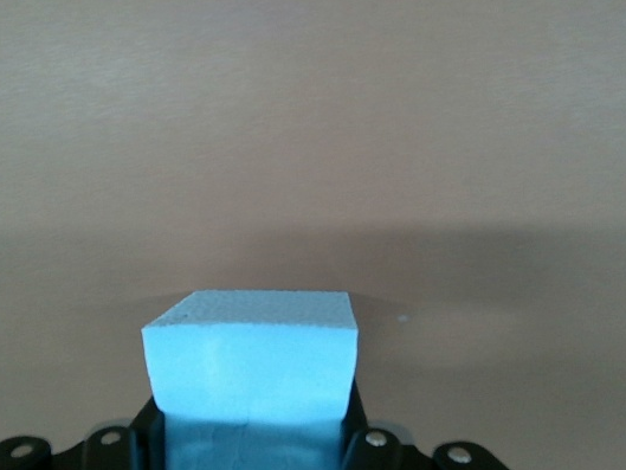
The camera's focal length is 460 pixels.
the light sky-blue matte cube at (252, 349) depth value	12 cm
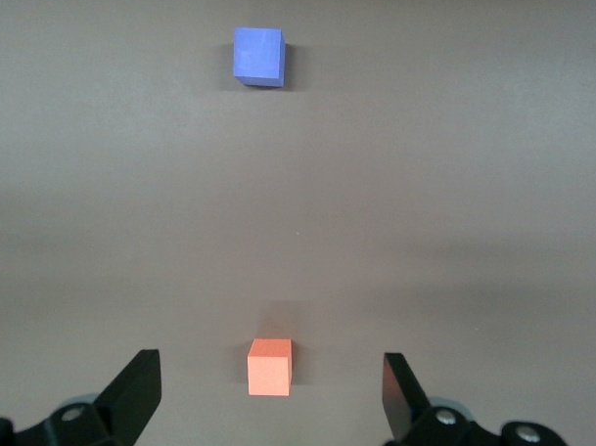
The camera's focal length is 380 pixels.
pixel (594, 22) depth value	51 cm
